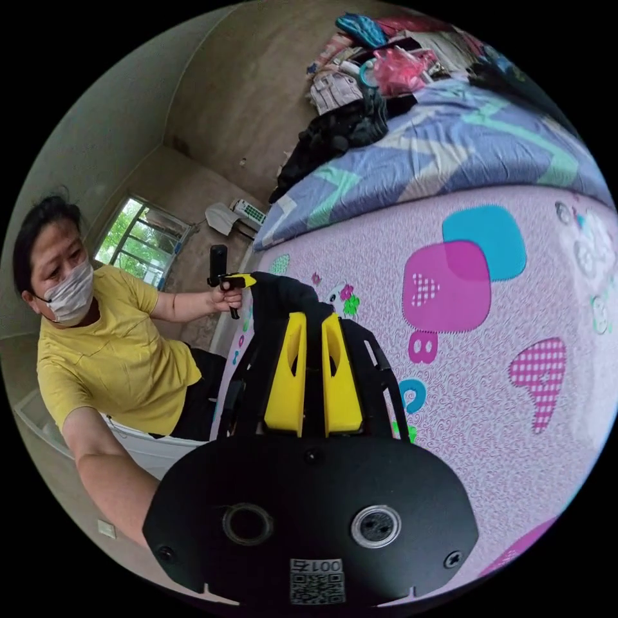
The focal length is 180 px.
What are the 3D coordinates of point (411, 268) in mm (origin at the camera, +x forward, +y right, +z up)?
(278, 172, 79)

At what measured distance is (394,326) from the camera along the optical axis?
0.887 feet

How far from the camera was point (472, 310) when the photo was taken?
19.0 cm

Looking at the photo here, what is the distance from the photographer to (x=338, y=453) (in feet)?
0.147

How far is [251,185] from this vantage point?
102.96 inches

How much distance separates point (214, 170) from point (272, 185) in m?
1.227

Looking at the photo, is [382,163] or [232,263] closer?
[382,163]

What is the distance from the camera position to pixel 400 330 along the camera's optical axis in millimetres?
262

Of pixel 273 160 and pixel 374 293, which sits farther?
pixel 273 160

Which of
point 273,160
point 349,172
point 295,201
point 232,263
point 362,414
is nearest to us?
point 362,414

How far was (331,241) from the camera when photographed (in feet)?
1.512

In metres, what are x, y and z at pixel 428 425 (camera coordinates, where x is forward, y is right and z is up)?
(0.184, 0.155, -0.145)

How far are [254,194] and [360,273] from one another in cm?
347.6

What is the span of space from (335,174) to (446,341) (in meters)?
0.548

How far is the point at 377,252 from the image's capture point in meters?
0.341

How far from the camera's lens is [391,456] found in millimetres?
42

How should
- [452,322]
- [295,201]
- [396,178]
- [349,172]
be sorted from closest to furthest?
[452,322] < [396,178] < [349,172] < [295,201]

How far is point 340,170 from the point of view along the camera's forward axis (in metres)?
0.452

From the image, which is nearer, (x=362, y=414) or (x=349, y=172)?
(x=362, y=414)

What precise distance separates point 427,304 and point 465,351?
0.297ft

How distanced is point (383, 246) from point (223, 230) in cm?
284.2

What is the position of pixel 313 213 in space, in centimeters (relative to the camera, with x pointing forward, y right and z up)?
(47.0, 0.5, 28.8)

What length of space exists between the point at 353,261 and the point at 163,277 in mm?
3138
